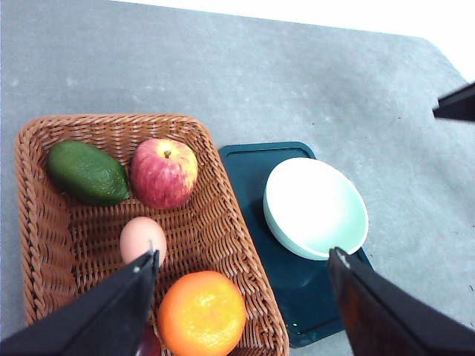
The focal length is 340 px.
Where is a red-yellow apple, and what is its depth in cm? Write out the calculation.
Pixel: (164, 170)
Opposite edges: (164, 139), (164, 208)
Apparent size = 208 - 139 = 69 px
Actual size: about 7.4 cm
Distance from the camera = focal length * actual size / apparent size = 340 * 7.4 / 69 = 36.5 cm
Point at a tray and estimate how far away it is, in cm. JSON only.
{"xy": [300, 285], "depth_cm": 40.8}
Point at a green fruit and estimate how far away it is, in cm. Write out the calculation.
Pixel: (82, 168)
Opposite edges: (75, 196), (102, 151)
Apparent size = sqrt((102 - 75)^2 + (196 - 151)^2) = 52 px
Actual size: about 5.2 cm
Distance from the camera = focal length * actual size / apparent size = 340 * 5.2 / 52 = 34.0 cm
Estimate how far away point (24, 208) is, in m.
0.288
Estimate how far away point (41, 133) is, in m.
0.338
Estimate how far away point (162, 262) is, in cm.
32.7
